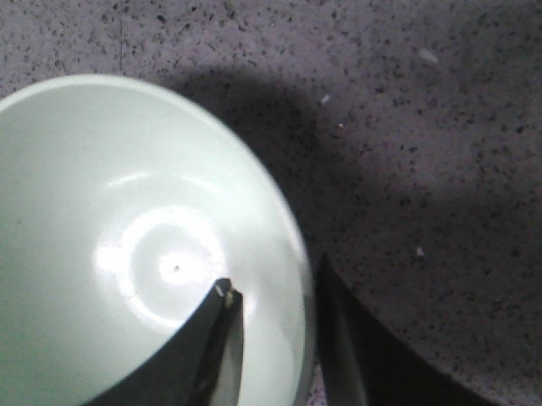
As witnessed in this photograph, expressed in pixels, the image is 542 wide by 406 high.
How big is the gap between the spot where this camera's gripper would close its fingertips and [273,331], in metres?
0.034

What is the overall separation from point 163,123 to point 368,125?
0.074 metres

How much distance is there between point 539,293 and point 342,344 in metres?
0.099

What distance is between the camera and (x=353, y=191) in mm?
157

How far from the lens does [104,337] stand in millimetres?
171

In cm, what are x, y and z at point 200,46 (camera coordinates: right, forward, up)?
(-2.8, 17.1, 6.0)

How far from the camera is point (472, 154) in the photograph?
0.146 m

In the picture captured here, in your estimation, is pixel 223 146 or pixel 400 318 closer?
pixel 223 146

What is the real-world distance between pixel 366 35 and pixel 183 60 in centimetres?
7.4

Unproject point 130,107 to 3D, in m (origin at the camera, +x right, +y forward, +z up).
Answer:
(-0.042, 0.128, 0.026)

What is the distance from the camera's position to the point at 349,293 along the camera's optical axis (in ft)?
0.327

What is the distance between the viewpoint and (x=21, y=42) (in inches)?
7.60

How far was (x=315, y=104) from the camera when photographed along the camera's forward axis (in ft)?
0.524

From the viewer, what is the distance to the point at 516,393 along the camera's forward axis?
0.145 m

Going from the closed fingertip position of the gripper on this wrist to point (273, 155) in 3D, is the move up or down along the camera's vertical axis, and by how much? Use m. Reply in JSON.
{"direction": "up", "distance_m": 0.047}

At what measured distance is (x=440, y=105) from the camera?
14.9cm

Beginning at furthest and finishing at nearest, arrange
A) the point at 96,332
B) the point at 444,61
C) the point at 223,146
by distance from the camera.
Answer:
the point at 96,332 → the point at 444,61 → the point at 223,146

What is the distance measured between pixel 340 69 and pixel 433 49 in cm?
3.3

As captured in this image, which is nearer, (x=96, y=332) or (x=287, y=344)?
(x=287, y=344)

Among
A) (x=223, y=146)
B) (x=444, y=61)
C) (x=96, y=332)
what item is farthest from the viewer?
(x=96, y=332)

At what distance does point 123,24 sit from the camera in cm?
18.0

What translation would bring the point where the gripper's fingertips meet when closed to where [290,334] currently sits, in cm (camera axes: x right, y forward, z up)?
(0.4, 1.7, -1.3)

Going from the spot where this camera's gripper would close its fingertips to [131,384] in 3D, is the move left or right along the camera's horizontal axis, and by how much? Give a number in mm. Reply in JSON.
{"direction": "left", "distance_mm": 25}

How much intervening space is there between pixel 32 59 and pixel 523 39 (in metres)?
0.200

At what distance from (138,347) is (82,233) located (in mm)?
52

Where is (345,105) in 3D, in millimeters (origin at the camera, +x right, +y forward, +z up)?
(29, 157, 33)
